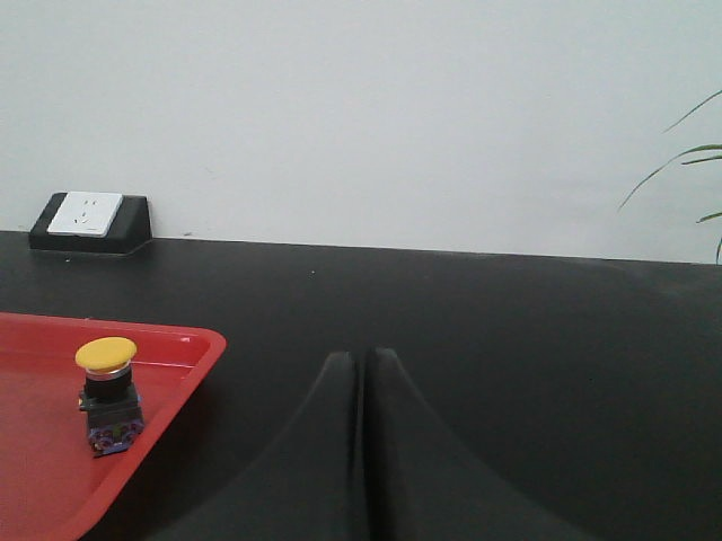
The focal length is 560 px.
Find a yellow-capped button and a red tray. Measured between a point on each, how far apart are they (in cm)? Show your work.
Yellow-capped button: at (108, 354), depth ≈ 38.6 cm
Red tray: at (59, 489), depth ≈ 36.7 cm
Difference in the image plane ≈ 8.8 cm
Depth difference = 38.6 - 36.7 = 1.9 cm
Distance = √(difference in the image plane² + depth difference²) = √(8.8² + 1.9²) = 9.0 cm
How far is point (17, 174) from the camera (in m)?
0.90
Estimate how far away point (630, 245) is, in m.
0.88
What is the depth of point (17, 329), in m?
0.54
